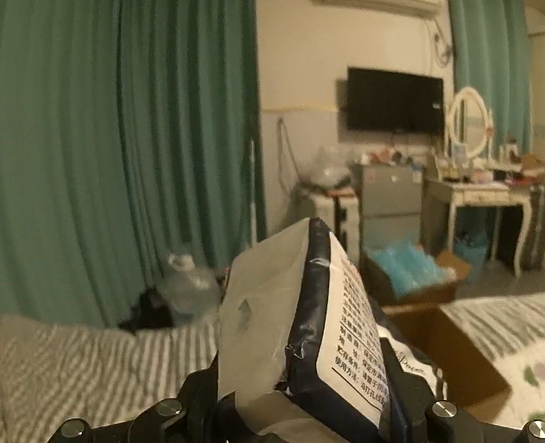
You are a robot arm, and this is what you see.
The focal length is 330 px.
camera range to the spot at pixel (447, 326): 0.40 m
the spot at pixel (87, 81) camera distance: 1.50 m
the spot at pixel (355, 191) depth estimate: 1.90 m
the spot at pixel (149, 422) depth (from camera): 0.07 m
depth of the spot at pixel (445, 270): 1.58 m
camera-to-spot at pixel (138, 44) distance: 1.91 m
